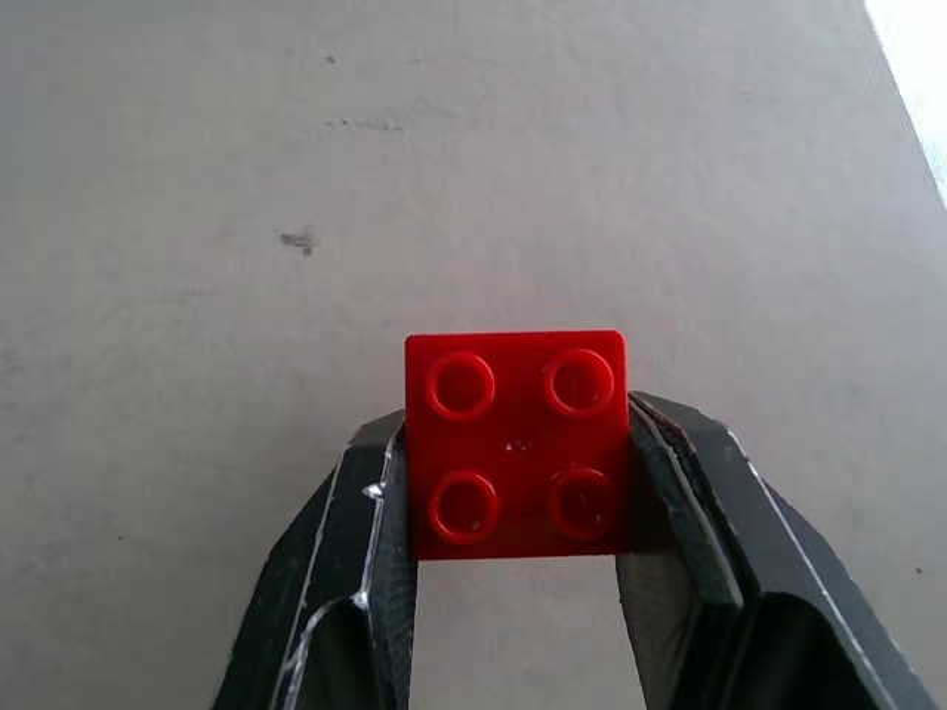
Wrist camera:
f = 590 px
Estimate the distance between the camera and the red cube. Answer in cm. Tell me briefly.
=> Roughly 7.9 cm from the viewpoint.
Hey, how wide's the red cube in cm? Tell me briefly.
=> Around 3.0 cm, I'd say.
